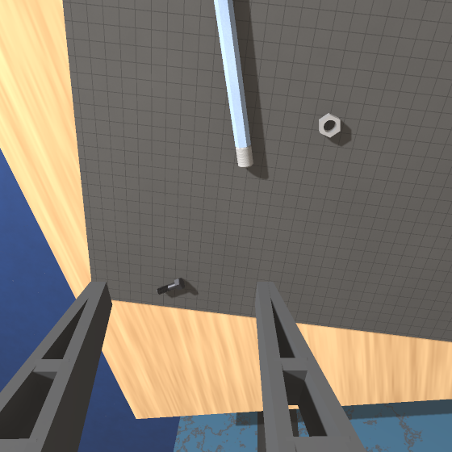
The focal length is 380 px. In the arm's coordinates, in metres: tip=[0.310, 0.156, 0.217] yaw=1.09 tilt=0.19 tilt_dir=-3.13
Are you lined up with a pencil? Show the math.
Pencil: pixel (234, 81)
Where the gripper would land: (228, 129)
Error right in the picture: about 0.004 m
Error up in the picture: about 0.033 m
Picture right, in the arm's axes = (cos(yaw), sin(yaw)) = (cos(1.09), sin(1.09)) = (0.462, 0.887)
Picture up, in the arm's axes = (-sin(yaw), cos(yaw)) = (-0.887, 0.462)
Move = error right * picture right + error up * picture up = 0.004 * (0.462, 0.887) + 0.033 * (-0.887, 0.462) = (-0.027, 0.019) m
Target = tip + move = (0.310, 0.156) + (-0.027, 0.019) = (0.283, 0.175) m
Length of the move = sqrt((-0.027)^2 + 0.019^2) = 0.033 m
Lined up (within 0.02 m)? 0.033 >= 0.02, so no
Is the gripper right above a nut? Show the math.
Nut: pixel (333, 130)
Where the gripper would land: (228, 129)
Error right in the picture: about 0.071 m
Error up in the picture: about 0.002 m
Picture right, in the arm's axes = (cos(yaw), sin(yaw)) = (cos(1.09), sin(1.09)) = (0.462, 0.887)
Picture up, in the arm's axes = (-sin(yaw), cos(yaw)) = (-0.887, 0.462)
Move = error right * picture right + error up * picture up = 0.071 * (0.462, 0.887) + 0.002 * (-0.887, 0.462) = (0.031, 0.064) m
Target = tip + move = (0.310, 0.156) + (0.031, 0.064) = (0.341, 0.220) m
Length of the move = sqrt(0.031^2 + 0.064^2) = 0.071 m
Lined up (within 0.02 m)? 0.071 >= 0.02, so no
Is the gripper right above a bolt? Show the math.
Bolt: pixel (171, 286)
Where the gripper would land: (228, 129)
Error right in the picture: about -0.047 m
Error up in the picture: about -0.135 m
Picture right, in the arm's axes = (cos(yaw), sin(yaw)) = (cos(1.09), sin(1.09)) = (0.462, 0.887)
Picture up, in the arm's axes = (-sin(yaw), cos(yaw)) = (-0.887, 0.462)
Move = error right * picture right + error up * picture up = -0.047 * (0.462, 0.887) + (-0.135) * (-0.887, 0.462) = (0.098, -0.104) m
Target = tip + move = (0.310, 0.156) + (0.098, -0.104) = (0.408, 0.052) m
Length of the move = sqrt(0.098^2 + (-0.104)^2) = 0.143 m
Lined up (within 0.02 m)? 0.143 >= 0.02, so no
